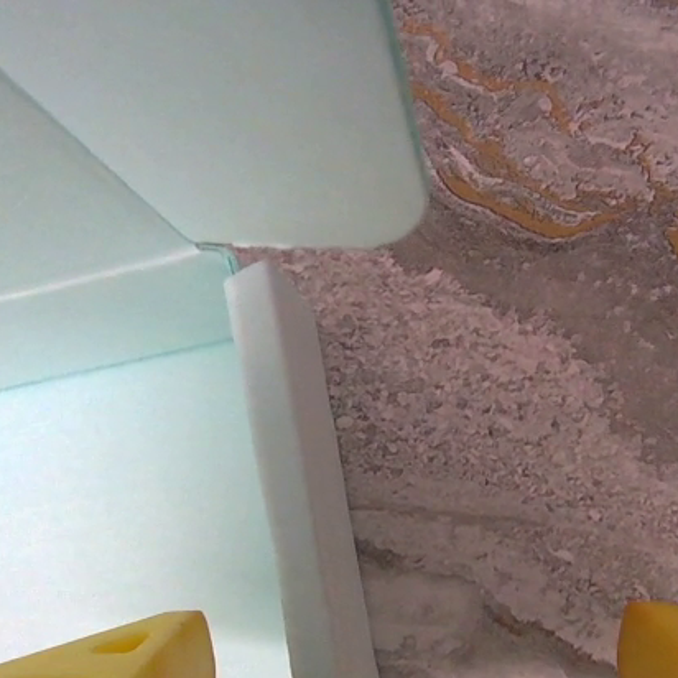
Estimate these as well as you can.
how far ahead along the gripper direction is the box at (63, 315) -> 27 mm
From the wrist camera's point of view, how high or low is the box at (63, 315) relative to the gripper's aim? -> up: 41 mm
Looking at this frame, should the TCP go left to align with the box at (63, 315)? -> yes
